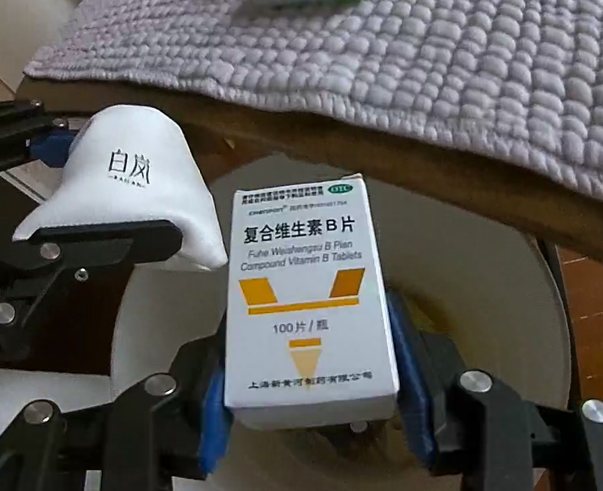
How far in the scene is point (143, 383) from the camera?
3.14 inches

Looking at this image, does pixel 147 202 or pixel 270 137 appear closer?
pixel 147 202

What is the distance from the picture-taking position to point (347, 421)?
0.090 metres

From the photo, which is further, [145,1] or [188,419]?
[145,1]

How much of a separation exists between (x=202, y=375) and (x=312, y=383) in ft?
0.078

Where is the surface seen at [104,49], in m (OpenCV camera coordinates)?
(-0.149, -0.143, 0.262)

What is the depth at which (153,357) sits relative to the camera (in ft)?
0.927

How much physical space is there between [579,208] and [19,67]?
1443 millimetres

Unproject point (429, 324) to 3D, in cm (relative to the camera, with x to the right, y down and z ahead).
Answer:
(8.9, 5.7, 28.1)

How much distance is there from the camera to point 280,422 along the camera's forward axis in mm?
90

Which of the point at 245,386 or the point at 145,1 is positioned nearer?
the point at 245,386

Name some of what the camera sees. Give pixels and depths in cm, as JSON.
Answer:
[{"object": "pouch", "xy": [130, 185], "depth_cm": 13.9}]

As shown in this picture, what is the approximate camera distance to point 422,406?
0.076 meters

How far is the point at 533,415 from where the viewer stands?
0.230 feet

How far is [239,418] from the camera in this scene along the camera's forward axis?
0.088 meters

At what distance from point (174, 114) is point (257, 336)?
5.94 inches

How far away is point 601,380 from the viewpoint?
752 millimetres

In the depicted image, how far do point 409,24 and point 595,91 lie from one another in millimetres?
88
